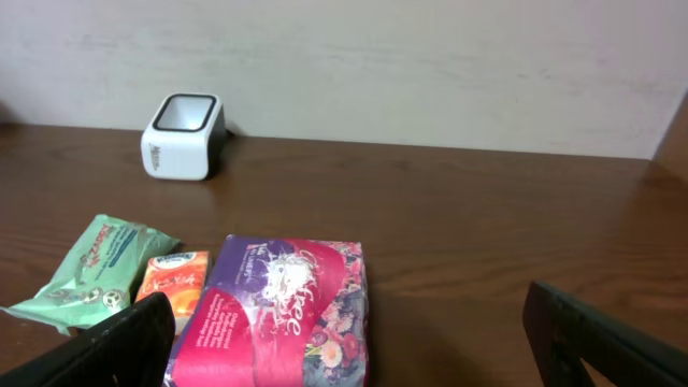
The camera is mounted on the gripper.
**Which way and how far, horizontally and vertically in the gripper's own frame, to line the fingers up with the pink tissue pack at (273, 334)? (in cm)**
left: 4 centimetres, then down: 10 centimetres

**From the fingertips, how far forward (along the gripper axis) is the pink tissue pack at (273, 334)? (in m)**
0.08 metres

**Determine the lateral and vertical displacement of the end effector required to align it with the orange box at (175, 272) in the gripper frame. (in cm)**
left: 14 centimetres, then down: 11 centimetres

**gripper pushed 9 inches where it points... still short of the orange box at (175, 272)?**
no

